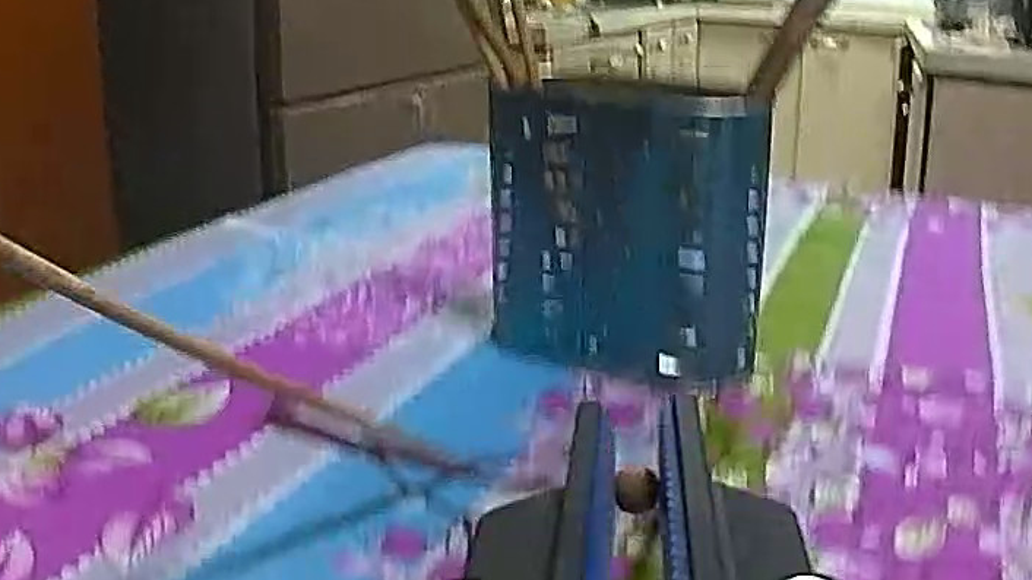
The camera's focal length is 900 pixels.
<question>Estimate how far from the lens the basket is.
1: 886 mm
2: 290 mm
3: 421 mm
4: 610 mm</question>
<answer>3</answer>
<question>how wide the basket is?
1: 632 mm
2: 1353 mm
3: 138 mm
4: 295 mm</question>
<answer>3</answer>
